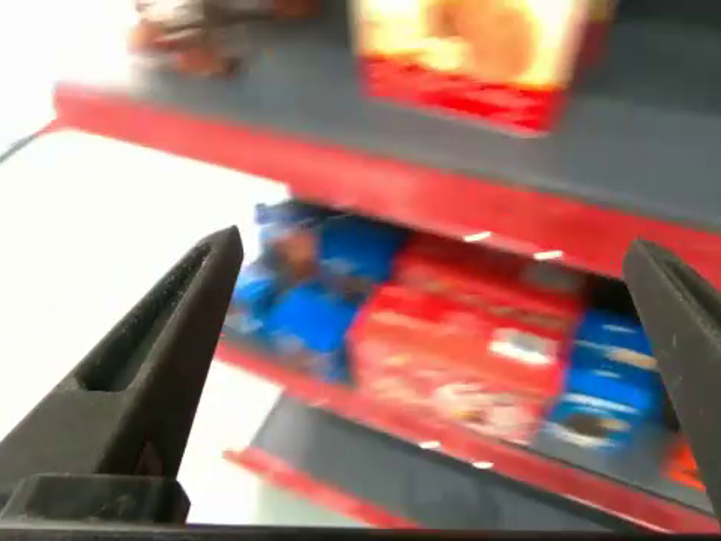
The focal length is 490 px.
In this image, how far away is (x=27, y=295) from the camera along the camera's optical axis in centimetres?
135.9

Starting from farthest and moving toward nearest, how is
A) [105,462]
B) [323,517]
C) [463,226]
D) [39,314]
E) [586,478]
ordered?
1. [39,314]
2. [323,517]
3. [586,478]
4. [463,226]
5. [105,462]

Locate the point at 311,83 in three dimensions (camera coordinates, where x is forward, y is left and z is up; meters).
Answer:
(0.421, 0.041, 0.158)

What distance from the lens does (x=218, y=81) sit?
0.435 metres

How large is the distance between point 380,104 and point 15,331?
1.297m

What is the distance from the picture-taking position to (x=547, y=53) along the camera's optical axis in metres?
0.306

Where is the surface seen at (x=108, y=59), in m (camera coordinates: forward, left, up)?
(0.472, 0.233, 0.196)

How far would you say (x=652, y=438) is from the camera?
1.946 feet

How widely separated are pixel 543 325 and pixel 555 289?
54 millimetres

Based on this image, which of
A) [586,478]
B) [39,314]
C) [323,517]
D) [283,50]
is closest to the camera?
[283,50]

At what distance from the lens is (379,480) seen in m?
0.935

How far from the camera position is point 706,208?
28.9 cm

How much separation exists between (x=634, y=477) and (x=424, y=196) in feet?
1.514

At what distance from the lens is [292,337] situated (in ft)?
2.242

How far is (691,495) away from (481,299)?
1.097 ft

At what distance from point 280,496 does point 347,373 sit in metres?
0.420

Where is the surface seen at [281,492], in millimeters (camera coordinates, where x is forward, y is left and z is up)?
(951, 151, -428)

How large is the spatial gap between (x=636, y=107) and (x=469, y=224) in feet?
0.544

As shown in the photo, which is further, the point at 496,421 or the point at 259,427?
the point at 259,427

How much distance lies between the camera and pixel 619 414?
520 millimetres

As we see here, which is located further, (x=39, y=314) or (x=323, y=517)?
(x=39, y=314)

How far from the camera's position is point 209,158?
421 mm

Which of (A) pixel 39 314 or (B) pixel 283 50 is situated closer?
(B) pixel 283 50
